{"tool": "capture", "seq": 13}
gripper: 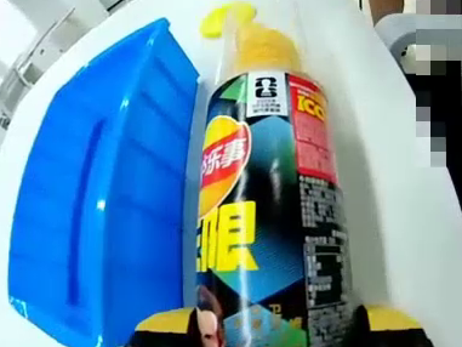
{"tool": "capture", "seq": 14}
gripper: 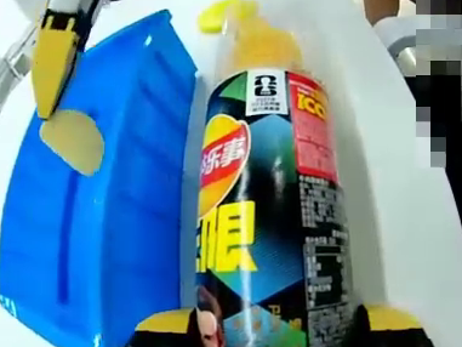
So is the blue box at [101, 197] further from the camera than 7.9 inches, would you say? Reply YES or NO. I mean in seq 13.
NO
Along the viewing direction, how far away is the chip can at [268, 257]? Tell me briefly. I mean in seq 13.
3.0 inches from the camera.
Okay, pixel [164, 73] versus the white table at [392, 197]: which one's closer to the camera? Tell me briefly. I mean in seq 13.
It's the white table at [392, 197].
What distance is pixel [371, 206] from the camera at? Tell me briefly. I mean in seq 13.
Depth: 4.9 inches.
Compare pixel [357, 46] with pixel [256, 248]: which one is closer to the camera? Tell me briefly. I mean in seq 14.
Pixel [256, 248] is the nearer one.
